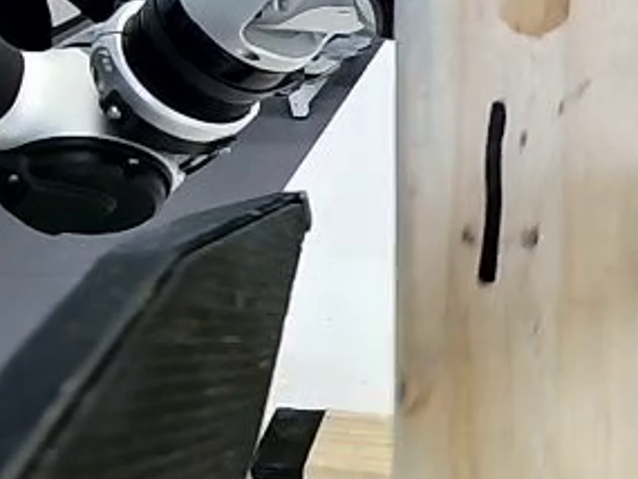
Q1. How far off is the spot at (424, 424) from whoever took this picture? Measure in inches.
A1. Roughly 4.0 inches.

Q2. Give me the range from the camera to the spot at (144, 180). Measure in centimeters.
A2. It's roughly 32.5 centimeters from the lens.

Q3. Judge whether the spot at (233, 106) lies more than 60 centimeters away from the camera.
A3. No.

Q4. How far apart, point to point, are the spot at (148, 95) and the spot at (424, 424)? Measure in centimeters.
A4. I get 23.3 centimeters.

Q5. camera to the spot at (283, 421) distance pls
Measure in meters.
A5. I'd say 0.317 meters.

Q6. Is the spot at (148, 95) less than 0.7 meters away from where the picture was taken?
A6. Yes.

